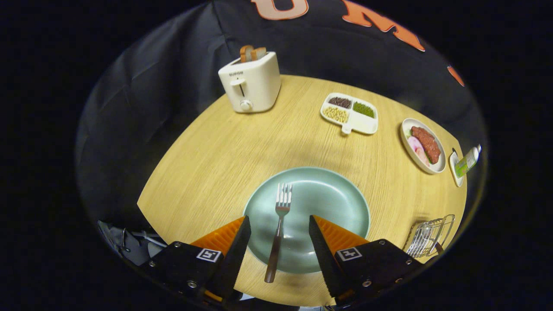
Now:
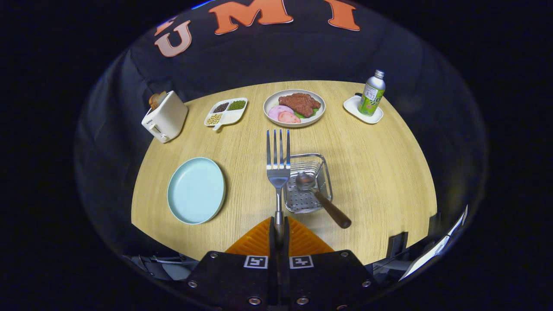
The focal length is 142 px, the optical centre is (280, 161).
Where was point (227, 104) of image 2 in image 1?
[349, 102]
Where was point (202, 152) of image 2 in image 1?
[319, 157]
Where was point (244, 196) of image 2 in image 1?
hidden
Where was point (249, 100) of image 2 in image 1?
[375, 110]
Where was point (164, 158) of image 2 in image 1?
[233, 137]
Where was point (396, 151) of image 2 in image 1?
out of view
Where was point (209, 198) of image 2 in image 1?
hidden
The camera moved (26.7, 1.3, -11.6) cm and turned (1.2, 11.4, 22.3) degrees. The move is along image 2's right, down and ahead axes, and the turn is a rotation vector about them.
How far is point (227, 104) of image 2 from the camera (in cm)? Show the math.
Match in image 1: (349, 102)
Lens distortion: too large to triangulate
Depth by eye ~ 51.2 cm
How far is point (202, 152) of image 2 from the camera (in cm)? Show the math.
Match in image 1: (319, 157)
Lens distortion: too large to triangulate
Depth by eye ~ 41.3 cm
